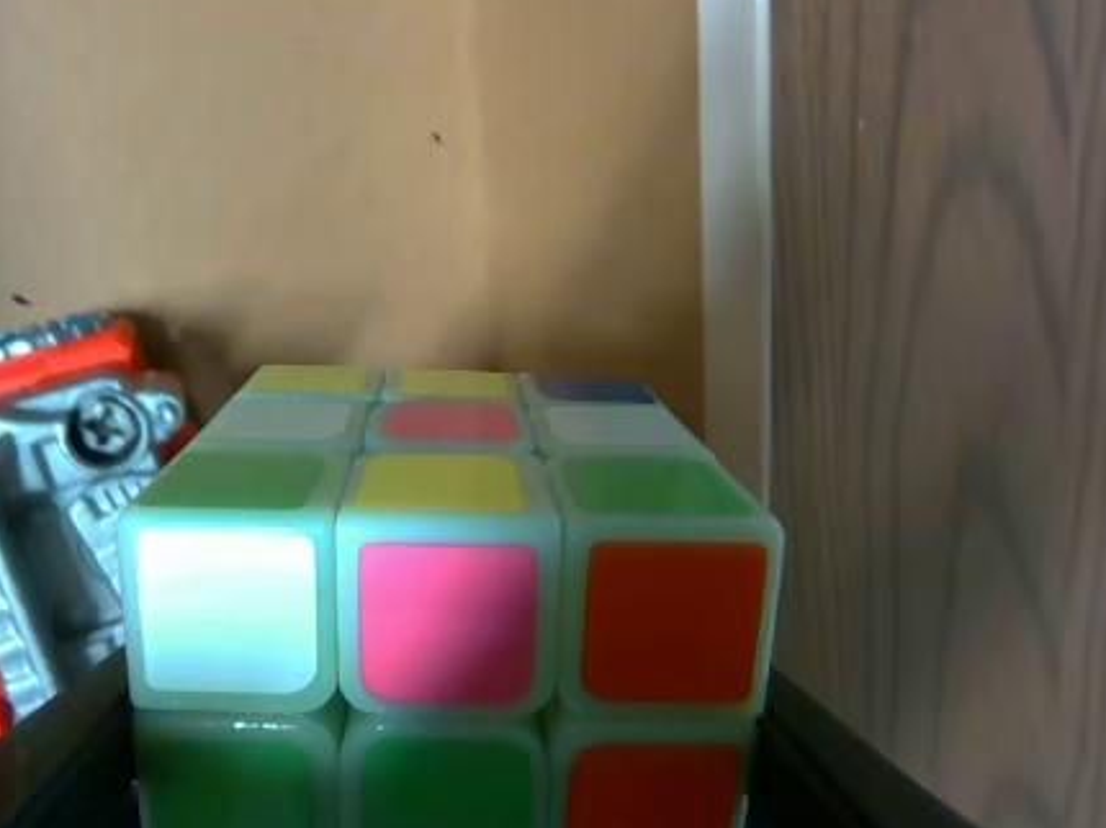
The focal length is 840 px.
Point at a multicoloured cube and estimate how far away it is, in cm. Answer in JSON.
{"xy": [443, 780], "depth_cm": 7.4}
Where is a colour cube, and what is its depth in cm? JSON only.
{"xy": [237, 770], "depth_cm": 7.3}
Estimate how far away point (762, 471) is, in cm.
12.7
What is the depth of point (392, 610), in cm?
7.0
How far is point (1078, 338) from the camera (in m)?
0.286
